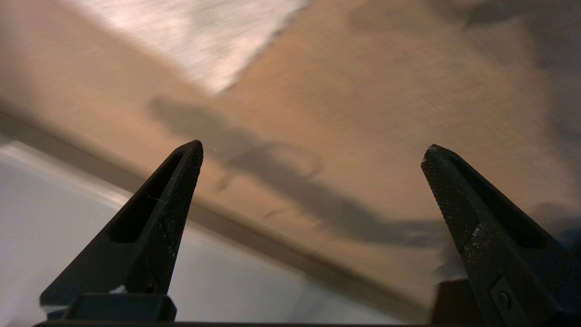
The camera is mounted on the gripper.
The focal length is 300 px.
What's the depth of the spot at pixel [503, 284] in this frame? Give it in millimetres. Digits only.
73
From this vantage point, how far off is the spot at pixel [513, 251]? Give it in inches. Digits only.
2.7
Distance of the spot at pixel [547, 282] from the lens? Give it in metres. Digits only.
0.062
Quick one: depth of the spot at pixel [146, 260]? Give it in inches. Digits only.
2.9
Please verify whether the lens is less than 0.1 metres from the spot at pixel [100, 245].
Yep.
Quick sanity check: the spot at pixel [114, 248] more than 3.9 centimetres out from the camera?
Yep.
